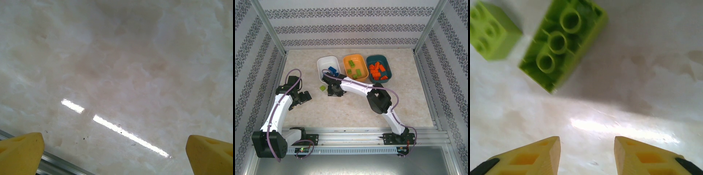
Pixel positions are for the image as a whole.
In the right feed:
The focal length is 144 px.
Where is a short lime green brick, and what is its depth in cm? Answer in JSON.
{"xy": [490, 31], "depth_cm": 10.5}
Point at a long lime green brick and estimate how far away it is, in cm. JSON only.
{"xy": [563, 42], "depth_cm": 10.0}
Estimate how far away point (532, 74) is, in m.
0.104
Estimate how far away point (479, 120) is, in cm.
16.0
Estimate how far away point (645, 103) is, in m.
0.110
